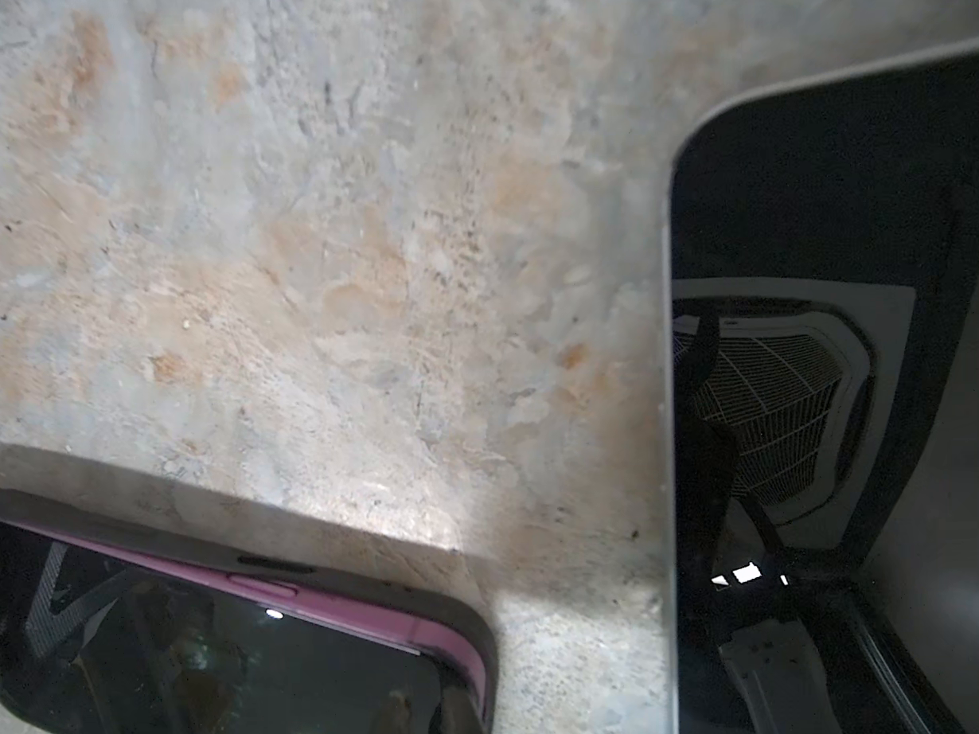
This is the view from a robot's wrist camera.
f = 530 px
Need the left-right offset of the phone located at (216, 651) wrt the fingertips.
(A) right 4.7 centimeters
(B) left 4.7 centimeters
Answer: (B) left 4.7 centimeters
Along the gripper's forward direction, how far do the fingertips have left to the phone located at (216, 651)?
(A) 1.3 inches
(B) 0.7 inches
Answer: (A) 1.3 inches
